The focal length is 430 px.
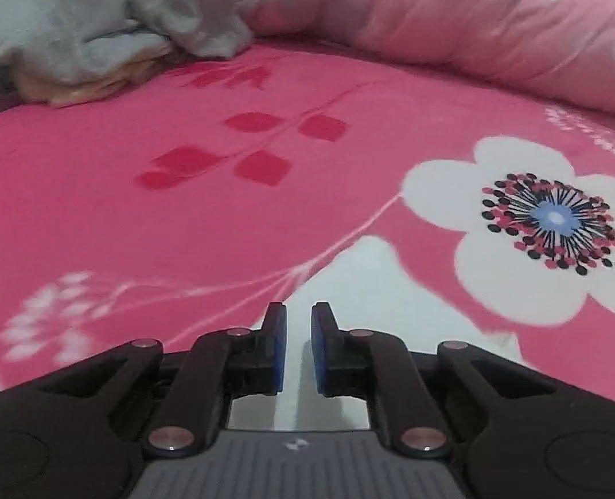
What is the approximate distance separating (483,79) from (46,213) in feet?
1.754

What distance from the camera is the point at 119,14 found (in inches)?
16.19

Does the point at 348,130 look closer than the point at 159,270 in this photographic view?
No

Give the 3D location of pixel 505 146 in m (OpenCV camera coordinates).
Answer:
(0.204, -0.102, 0.396)

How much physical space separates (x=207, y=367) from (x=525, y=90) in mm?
567

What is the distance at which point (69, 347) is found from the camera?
210mm

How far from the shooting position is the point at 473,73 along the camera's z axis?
50.3cm

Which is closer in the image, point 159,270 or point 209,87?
point 159,270

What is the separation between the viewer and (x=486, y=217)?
31.9cm

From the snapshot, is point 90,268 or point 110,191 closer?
point 90,268

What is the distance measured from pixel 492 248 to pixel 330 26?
39.6cm

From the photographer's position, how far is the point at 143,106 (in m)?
0.428

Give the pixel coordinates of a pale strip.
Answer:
(364, 276)

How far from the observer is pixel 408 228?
0.307 meters

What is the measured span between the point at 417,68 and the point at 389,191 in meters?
0.280

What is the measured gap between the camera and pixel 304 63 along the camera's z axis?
1.704 ft

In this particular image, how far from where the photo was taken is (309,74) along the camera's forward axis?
49.4 centimetres

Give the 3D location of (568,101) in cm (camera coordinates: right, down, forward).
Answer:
(35.6, -19.3, 47.5)
